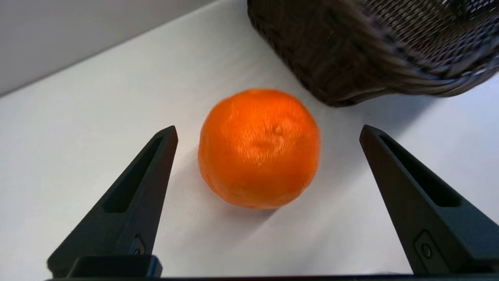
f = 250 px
- Which is it in the photo: is the basket at 364,49 to the left or to the right of the orange at 260,141?
- right
- Is the orange at 260,141 narrow enough to fit between gripper fingers opened all the way to 14 centimeters? Yes or no?
- yes
- On the screen, which way vertically is the orange at 260,141 from the basket at 364,49? Up or down?
- down
